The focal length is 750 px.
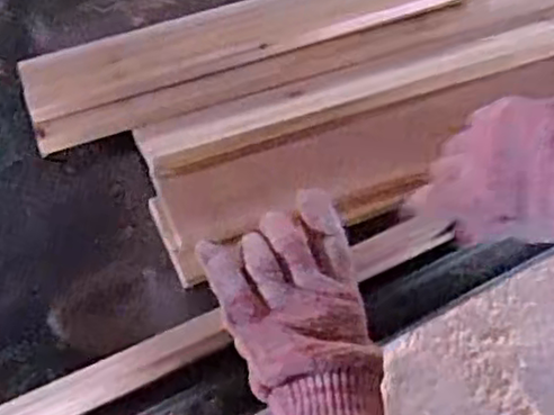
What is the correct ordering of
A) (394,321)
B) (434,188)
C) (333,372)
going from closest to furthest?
(333,372), (434,188), (394,321)

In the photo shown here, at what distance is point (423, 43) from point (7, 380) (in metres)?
0.46

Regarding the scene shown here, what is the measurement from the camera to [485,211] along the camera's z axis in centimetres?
52.0

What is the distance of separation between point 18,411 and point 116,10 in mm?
408

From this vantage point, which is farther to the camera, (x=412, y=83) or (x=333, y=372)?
(x=412, y=83)

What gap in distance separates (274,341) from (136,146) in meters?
0.24

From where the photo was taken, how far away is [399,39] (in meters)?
0.70

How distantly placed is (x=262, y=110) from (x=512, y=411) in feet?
2.89

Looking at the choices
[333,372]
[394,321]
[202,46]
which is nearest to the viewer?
[333,372]

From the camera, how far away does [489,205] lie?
0.52 meters

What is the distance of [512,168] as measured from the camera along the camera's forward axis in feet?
1.66

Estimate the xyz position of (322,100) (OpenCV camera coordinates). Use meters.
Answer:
(0.037, -0.091, 0.653)

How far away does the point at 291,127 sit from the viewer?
0.64 metres

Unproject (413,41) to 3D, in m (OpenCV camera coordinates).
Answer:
(0.119, -0.150, 0.703)

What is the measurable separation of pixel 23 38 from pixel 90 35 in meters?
0.07

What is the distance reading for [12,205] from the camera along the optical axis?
0.63 metres

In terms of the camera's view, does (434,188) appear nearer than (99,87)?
Yes

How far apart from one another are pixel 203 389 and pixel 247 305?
9.8 cm

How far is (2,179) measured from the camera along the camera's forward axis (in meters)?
0.64

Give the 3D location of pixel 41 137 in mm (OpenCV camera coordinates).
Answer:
(-200, -59, 618)

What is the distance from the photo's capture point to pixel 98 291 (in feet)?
1.95

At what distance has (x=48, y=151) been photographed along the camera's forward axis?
61.8 cm

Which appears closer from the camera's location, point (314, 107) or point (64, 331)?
point (64, 331)
